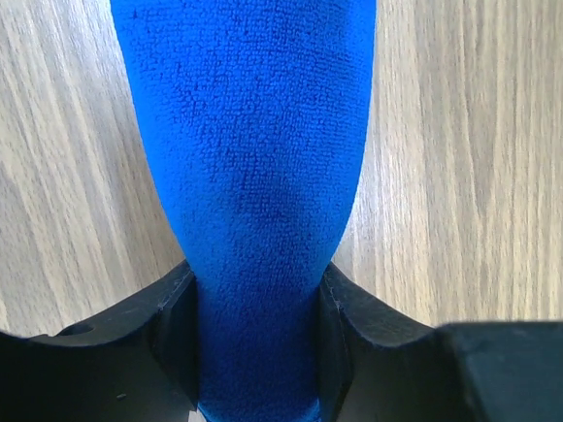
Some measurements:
<question>Which is further off, the surface at (361, 5) or the surface at (73, 137)? Return JSON.</question>
<answer>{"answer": "surface at (73, 137)"}</answer>
<question>Let me know whether the surface at (9, 104) is farther from the camera than 300 mm. Return JSON.</question>
<answer>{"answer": false}</answer>
<question>whats closer to the camera the surface at (159, 248) or the surface at (224, 95)
Return JSON.</question>
<answer>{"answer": "surface at (224, 95)"}</answer>
<question>How far is the surface at (77, 320) from where the picture was taken? Answer in mm. Return JSON.</question>
<answer>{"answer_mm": 156}</answer>
<question>Length of the straight line joining the surface at (73, 137) and the surface at (361, 5)? Answer in mm. Return JSON.</question>
<answer>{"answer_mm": 112}</answer>
